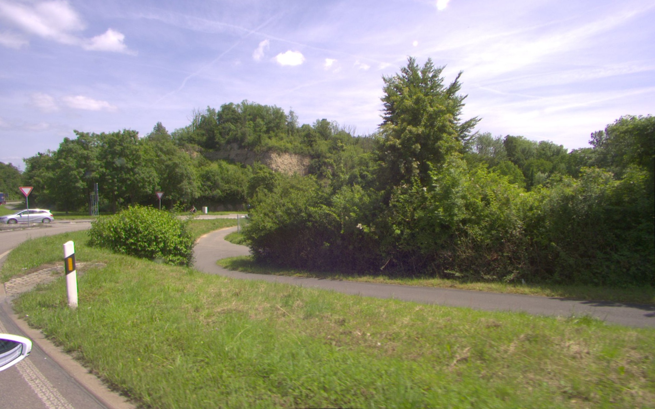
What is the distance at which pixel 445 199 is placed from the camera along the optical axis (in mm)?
11522

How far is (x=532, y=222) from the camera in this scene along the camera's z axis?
1005cm

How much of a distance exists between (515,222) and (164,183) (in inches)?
2302

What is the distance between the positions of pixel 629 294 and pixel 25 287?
12988mm

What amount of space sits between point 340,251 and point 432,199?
4.27 meters

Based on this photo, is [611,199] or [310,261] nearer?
[611,199]

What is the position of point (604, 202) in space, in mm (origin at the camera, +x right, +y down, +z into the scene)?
(7429, -207, 8992)

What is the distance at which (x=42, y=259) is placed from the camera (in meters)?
8.48

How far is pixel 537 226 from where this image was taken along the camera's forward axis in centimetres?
1009

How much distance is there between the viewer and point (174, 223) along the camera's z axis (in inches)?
461

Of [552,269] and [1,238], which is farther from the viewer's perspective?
[1,238]

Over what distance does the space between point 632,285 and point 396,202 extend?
7.45m

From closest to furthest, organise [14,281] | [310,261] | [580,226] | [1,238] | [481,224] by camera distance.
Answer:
[14,281] < [580,226] < [481,224] < [310,261] < [1,238]

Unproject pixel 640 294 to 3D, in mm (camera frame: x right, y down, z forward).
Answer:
(7097, 1830, 7603)

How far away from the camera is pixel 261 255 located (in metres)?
18.1

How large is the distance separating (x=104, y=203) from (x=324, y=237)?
78.6m

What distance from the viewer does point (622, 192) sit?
897 cm

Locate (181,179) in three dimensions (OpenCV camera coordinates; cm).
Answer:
(-2509, -523, 5743)

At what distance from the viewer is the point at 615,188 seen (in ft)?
29.4

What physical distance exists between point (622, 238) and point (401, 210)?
21.0 feet

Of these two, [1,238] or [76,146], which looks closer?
[1,238]

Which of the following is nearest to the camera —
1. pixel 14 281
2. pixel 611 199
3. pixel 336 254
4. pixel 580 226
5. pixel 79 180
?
pixel 14 281

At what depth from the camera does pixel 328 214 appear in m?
14.4
